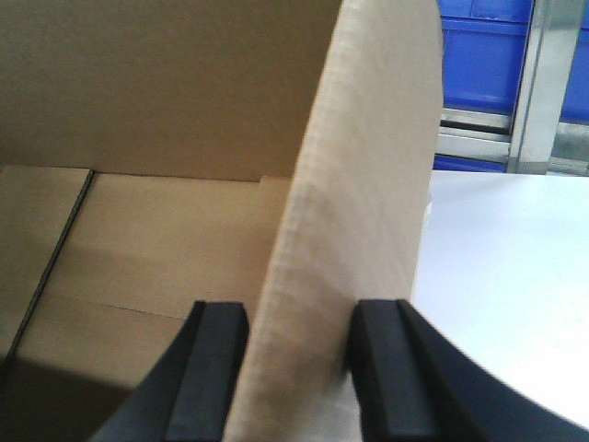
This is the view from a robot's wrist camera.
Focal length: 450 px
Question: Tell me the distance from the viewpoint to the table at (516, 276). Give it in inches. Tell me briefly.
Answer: 23.9 inches.

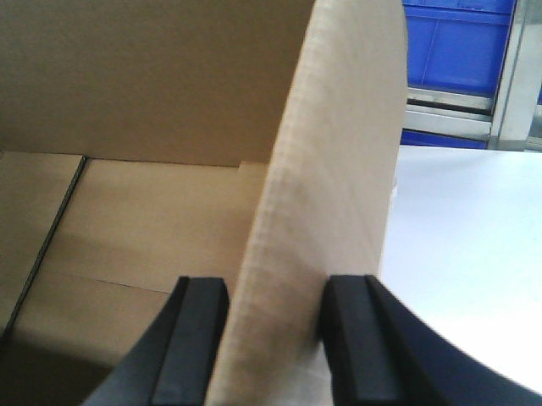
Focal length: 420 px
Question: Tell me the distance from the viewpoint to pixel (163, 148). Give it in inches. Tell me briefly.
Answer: 14.9 inches.

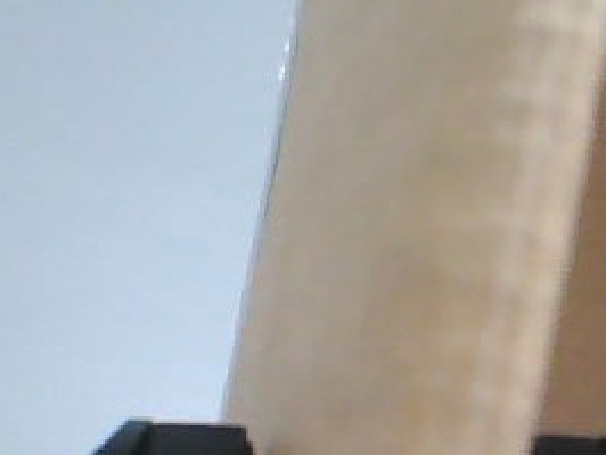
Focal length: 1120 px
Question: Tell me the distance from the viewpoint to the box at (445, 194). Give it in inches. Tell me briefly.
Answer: 3.1 inches.

